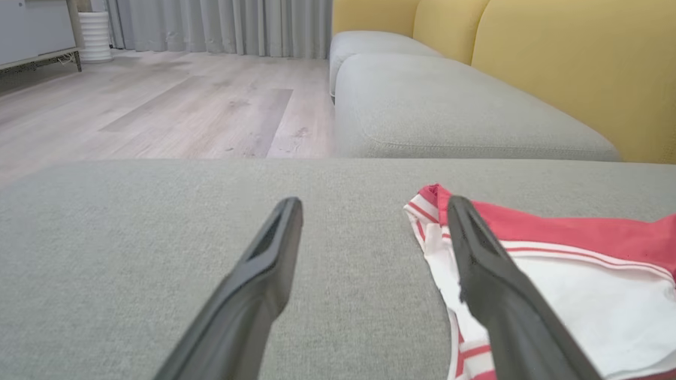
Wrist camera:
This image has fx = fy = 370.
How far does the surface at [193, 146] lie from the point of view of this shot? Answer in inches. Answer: 58.1 inches
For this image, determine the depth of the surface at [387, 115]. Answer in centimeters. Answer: 73.8 centimeters
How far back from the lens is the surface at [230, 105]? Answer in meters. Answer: 1.987 meters
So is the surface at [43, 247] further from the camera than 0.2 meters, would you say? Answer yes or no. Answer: yes
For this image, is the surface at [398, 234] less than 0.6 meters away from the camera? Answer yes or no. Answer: yes
